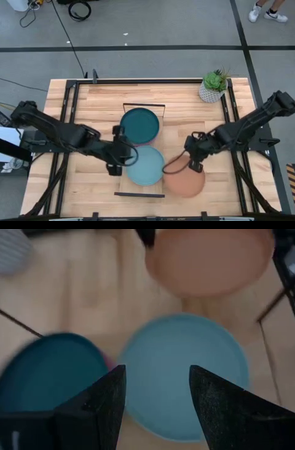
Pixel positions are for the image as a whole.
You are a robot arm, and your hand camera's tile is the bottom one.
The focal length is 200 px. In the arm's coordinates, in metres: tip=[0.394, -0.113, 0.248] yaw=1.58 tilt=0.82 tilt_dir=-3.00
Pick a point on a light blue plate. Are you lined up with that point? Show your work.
Light blue plate: at (184, 370)
Spot straight below the gripper: (170, 416)
Error right in the image ≈ 0.026 m
Error up in the image ≈ 0.068 m
Image right, in the arm's axes = (cos(yaw), sin(yaw)) = (cos(1.58), sin(1.58)) = (-0.009, 1.000)
Image up, in the arm's axes = (-sin(yaw), cos(yaw)) = (-1.000, -0.009)
Move = error right × image right + error up × image up = 0.026 × (-0.009, 1.000) + 0.068 × (-1.000, -0.009) = (-0.068, 0.025) m
Goal = tip + move = (0.394, -0.113) + (-0.068, 0.025) = (0.326, -0.088) m
Length of the move = √((-0.068)² + 0.025²) = 0.072 m
Lined up (within 0.02 m)? 0.072 ≥ 0.02, so no
